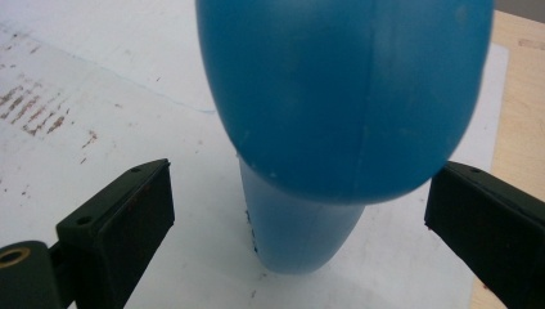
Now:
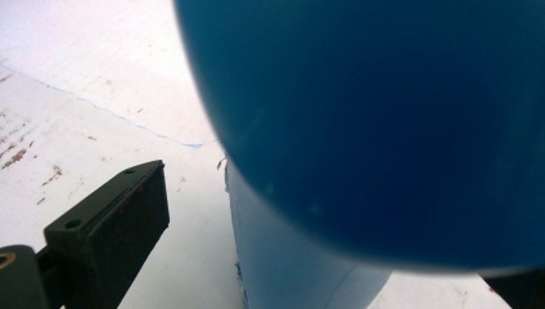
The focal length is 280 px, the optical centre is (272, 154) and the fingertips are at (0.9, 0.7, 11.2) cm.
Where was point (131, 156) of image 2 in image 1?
[154, 122]
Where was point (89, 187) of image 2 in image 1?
[120, 149]
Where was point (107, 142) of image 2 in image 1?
[131, 109]
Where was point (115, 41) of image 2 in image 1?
[128, 10]
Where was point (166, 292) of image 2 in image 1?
[191, 235]
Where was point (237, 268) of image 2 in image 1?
[246, 214]
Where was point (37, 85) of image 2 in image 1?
[64, 56]
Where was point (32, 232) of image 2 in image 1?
[79, 187]
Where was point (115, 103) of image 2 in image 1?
[135, 72]
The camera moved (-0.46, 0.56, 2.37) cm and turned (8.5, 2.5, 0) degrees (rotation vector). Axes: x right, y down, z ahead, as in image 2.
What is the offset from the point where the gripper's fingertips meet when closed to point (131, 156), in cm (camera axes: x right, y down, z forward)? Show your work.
In image 1: (154, 122)
Lens distortion: small
With the camera's turn undone = (154, 122) rotated by (-8.5, -2.5, 0) degrees = (140, 163)
Shift in x = 140 - 131 = 9 px, too small to triangulate
Estimated depth ≈ 19.6 cm
Right of the camera = (x - centre x) × depth / focal length = (131 - 272) × 19.6 / 280 = -9.9 cm
Down from the camera = (y - centre y) × depth / focal length = (156 - 154) × 19.6 / 280 = 0.1 cm
From the fingertips = (right, down, depth) - fingertips = (-9.9, 0.1, 19.6) - (0.9, 0.7, 11.2) = (-10.8, -0.6, 8.4) cm
Would closing now pinch that exact spot? no
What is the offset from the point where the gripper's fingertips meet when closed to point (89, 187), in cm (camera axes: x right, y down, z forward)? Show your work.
In image 1: (120, 149)
Lens distortion: small, but the point shifts too little to triangulate reliably
Estimated depth ≈ 18.0 cm
Right of the camera ≈ -11.9 cm
Down from the camera ≈ 2.2 cm
From the fingertips = (right, down, depth) - fingertips = (-11.9, 2.2, 18.0) - (0.9, 0.7, 11.2) = (-12.8, 1.5, 6.8) cm
Would closing now pinch that exact spot? no
